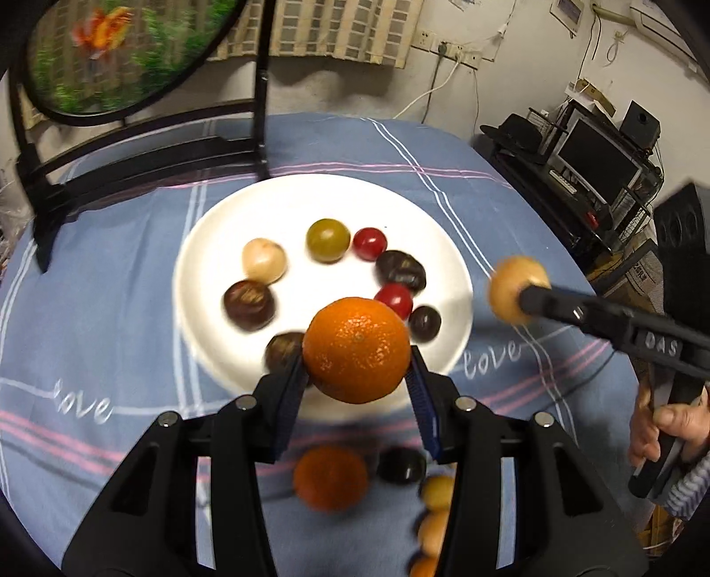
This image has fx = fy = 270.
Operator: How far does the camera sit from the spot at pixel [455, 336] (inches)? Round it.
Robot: 8 in.
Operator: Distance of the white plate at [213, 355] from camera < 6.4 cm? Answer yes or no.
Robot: no
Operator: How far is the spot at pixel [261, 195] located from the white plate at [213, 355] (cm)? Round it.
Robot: I'd say 18 cm.
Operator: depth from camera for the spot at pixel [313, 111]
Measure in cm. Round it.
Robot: It's 85 cm away.
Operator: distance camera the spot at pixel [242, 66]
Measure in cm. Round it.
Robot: About 62 cm from the camera.
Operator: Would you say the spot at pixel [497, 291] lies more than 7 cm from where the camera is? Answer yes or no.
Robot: yes
